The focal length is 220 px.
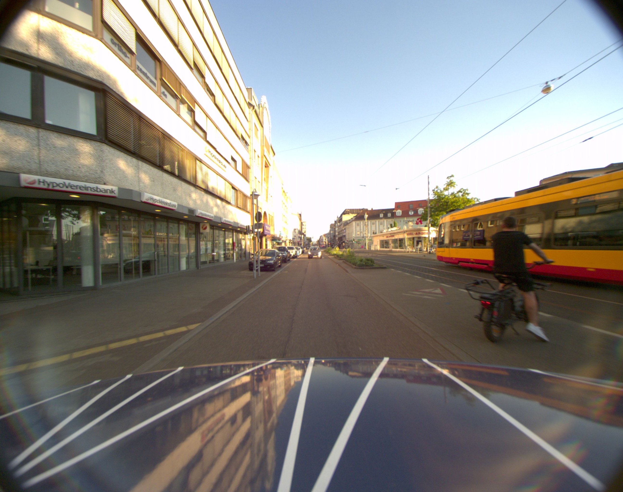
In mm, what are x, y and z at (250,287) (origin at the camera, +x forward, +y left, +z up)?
(9126, 2586, -1619)

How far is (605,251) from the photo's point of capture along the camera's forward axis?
5865 millimetres

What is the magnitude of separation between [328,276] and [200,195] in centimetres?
916

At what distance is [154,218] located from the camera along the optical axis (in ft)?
33.4

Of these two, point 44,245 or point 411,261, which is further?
point 411,261

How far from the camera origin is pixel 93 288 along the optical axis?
7.37 meters

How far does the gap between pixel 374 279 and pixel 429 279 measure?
2.32m

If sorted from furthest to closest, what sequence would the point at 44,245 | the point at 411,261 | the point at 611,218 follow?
1. the point at 411,261
2. the point at 44,245
3. the point at 611,218

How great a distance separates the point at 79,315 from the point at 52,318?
463 millimetres

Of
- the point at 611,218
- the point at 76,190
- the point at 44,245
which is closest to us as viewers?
the point at 76,190

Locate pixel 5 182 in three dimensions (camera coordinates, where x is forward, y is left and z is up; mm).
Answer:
(5424, 7629, 1631)

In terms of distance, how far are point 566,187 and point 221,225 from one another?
1618cm

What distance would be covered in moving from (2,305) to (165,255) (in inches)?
210

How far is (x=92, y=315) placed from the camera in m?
5.38

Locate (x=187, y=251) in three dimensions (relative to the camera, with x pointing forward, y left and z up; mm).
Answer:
(12690, 7262, -187)

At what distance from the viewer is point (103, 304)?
6.31m

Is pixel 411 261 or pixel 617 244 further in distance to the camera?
pixel 411 261

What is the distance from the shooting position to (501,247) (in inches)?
130

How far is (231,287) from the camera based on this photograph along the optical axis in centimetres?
888

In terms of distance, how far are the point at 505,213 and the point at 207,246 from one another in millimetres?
18798

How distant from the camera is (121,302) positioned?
6486 millimetres

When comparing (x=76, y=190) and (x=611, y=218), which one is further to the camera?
(x=611, y=218)

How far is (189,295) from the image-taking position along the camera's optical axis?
24.6 feet
